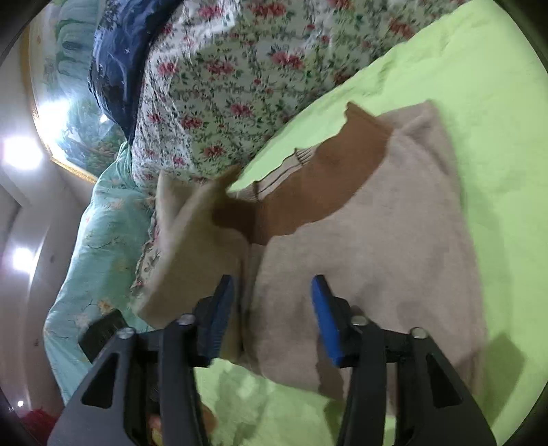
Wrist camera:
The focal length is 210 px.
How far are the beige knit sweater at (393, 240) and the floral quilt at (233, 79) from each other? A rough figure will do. about 36 cm
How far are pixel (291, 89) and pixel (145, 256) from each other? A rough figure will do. about 72 cm
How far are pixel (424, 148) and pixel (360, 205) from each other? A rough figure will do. about 9 cm
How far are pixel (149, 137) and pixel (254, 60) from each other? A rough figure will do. about 36 cm
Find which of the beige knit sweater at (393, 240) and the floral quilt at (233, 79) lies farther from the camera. the floral quilt
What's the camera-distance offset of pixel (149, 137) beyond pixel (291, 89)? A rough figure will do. about 15 cm
